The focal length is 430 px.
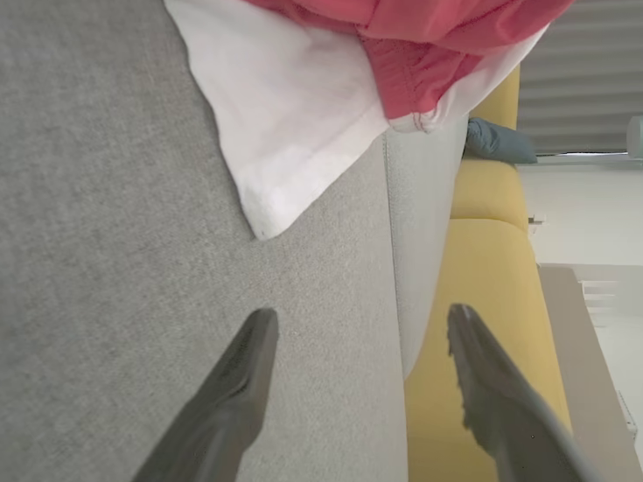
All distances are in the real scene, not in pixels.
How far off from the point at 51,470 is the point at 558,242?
2.339m

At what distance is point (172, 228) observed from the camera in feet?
0.455

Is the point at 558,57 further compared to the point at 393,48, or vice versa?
the point at 558,57

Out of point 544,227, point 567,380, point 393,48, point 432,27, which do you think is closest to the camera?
point 432,27

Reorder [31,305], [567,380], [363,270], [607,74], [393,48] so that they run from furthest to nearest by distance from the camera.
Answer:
[607,74] → [567,380] → [363,270] → [393,48] → [31,305]

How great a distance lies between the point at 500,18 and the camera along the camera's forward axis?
0.158m

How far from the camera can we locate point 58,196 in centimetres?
10.8

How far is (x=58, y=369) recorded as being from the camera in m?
0.108

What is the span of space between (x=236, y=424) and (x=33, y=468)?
6.5 centimetres

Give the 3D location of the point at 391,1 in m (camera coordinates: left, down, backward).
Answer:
(-0.023, -0.079, -0.147)

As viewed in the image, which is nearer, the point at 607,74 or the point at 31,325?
the point at 31,325

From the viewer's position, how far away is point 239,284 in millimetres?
168

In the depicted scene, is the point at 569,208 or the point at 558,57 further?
the point at 558,57

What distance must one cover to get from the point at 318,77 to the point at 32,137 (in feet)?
0.423

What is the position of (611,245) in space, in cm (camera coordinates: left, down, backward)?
(-142.9, 1.5, -198.1)

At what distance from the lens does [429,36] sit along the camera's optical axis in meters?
0.159

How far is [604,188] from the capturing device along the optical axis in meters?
2.677

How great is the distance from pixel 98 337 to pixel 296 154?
0.338ft

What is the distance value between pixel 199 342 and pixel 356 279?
15.8cm

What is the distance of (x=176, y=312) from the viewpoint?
140mm

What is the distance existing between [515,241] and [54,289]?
5.246 feet

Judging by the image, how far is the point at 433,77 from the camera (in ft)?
0.685

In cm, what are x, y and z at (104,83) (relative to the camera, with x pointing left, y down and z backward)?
(5.5, -4.0, -11.8)
